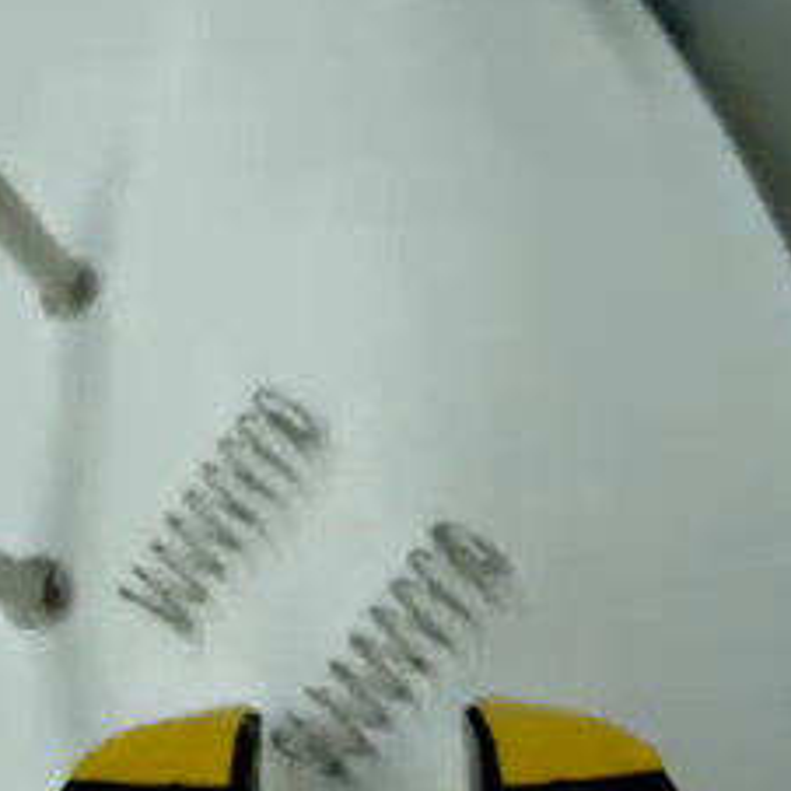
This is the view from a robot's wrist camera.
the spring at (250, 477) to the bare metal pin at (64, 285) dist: 7.3 centimeters.
